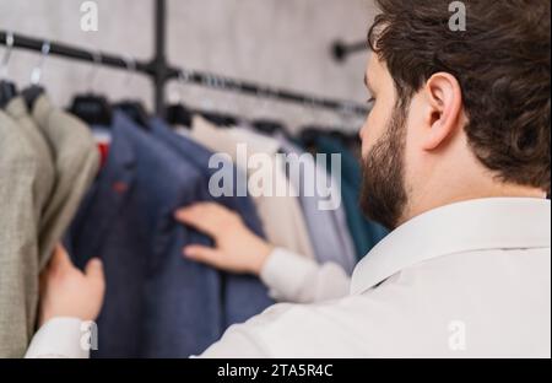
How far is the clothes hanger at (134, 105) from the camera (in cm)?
93.6
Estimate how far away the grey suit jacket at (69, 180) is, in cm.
67.8
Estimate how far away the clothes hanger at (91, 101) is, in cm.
89.9
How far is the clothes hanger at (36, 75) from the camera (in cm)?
77.8
